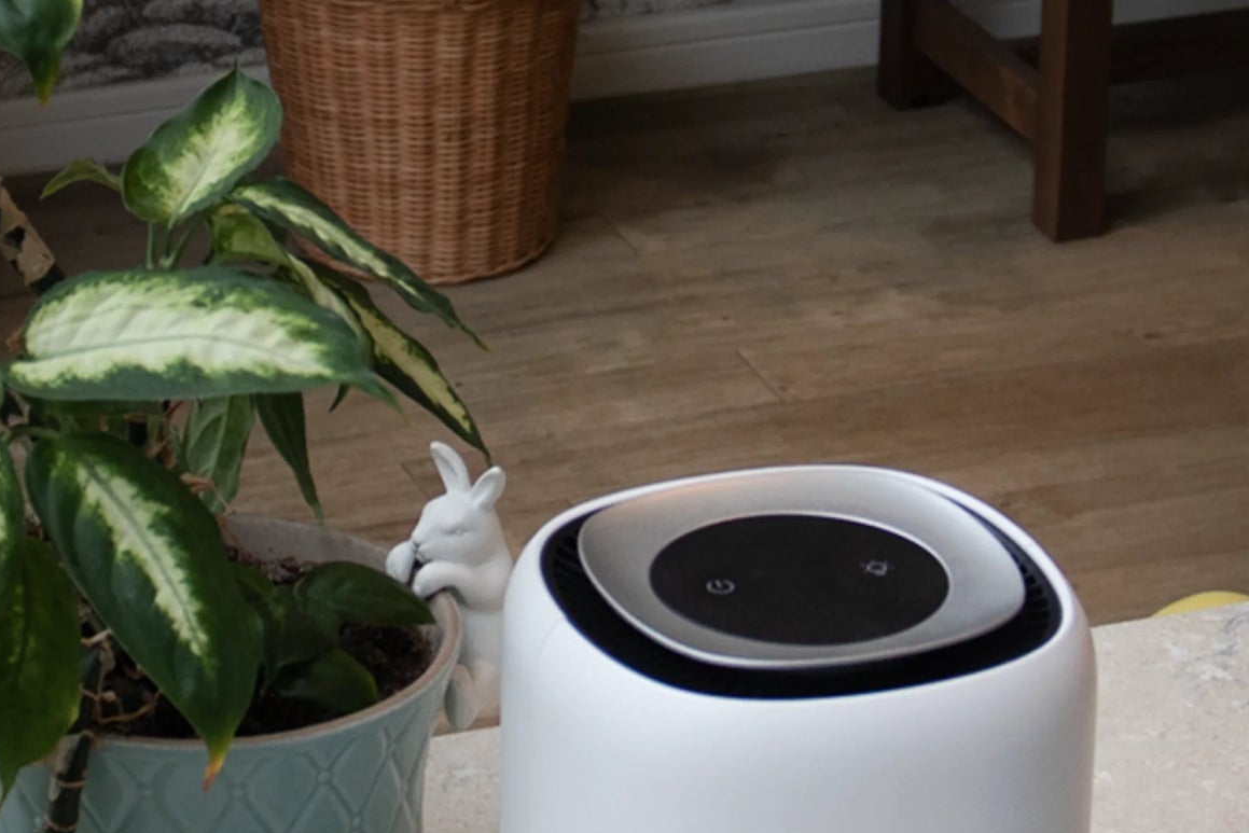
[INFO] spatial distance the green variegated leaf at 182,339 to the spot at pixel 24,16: 103 mm
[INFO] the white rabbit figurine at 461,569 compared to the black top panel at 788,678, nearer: the black top panel
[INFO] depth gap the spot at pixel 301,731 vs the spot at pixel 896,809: 143 mm
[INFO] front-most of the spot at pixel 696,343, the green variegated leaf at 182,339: the green variegated leaf at 182,339
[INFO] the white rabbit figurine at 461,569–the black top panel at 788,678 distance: 227 mm
